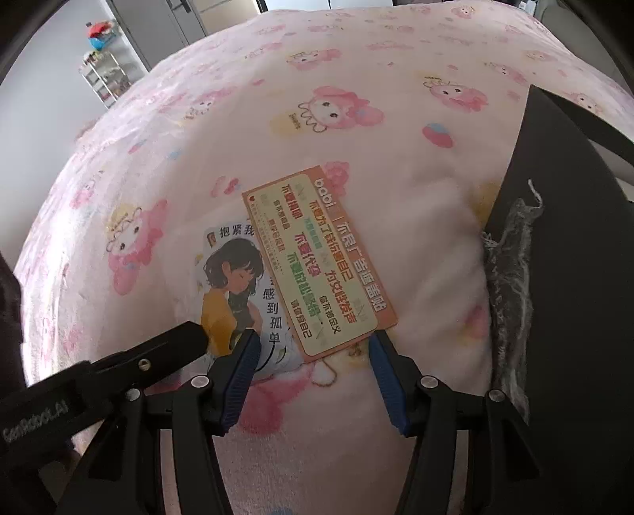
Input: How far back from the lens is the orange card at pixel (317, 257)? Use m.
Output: 0.129
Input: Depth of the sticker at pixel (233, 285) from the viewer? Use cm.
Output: 13.0
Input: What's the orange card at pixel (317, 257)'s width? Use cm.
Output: 5.0
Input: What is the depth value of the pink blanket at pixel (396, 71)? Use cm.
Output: 20.8
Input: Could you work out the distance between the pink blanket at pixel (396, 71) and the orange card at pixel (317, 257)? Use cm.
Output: 26.3
